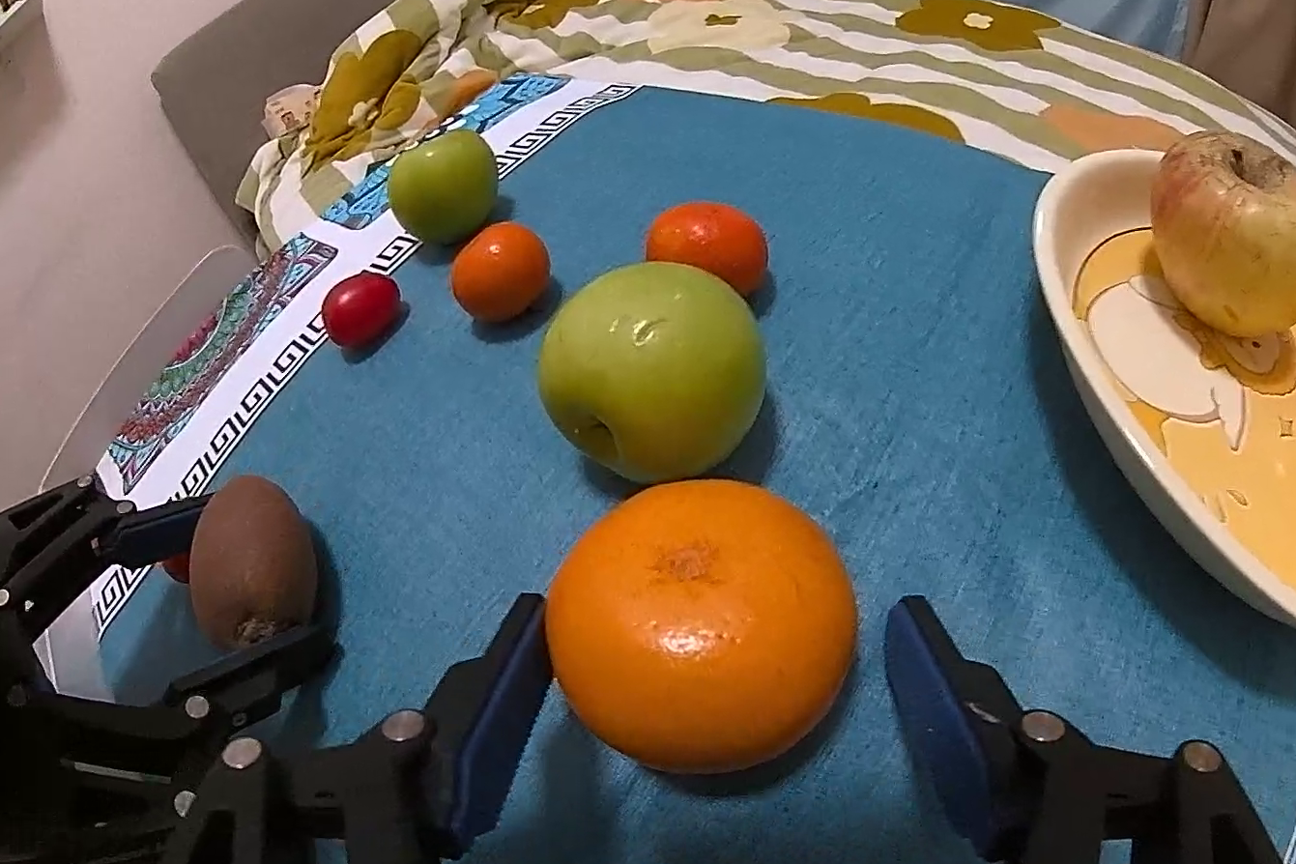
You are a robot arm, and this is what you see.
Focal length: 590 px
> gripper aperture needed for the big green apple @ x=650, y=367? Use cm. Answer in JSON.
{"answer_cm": 5.2}
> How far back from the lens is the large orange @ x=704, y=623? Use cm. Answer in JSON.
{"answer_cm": 8.7}
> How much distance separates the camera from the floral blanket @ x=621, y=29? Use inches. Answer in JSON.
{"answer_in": 33.3}
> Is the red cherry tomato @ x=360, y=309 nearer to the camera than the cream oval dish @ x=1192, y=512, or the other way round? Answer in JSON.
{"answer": "cream oval dish"}
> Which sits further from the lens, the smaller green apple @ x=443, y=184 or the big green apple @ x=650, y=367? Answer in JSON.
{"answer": "smaller green apple"}
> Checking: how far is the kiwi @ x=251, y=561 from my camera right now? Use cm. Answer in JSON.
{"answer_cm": 12.2}
